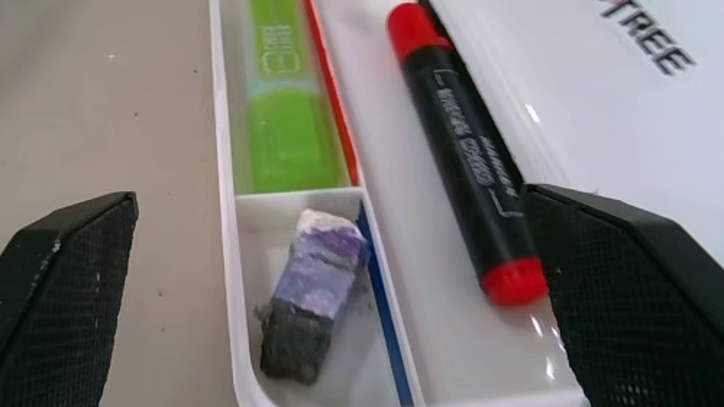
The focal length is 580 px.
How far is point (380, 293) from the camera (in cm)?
15.3
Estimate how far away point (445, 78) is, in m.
0.190
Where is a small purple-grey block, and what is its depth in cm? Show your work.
Pixel: (313, 291)
Opposite edges: (276, 377), (342, 218)
Span in the image = √((342 − 276)² + (377 − 218)²) = 172 px
True span ≈ 4.4 cm
Depth = focal length × true span ÷ span in the image = 580 × 4.4 ÷ 172 = 14.8 cm
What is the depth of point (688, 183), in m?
0.135
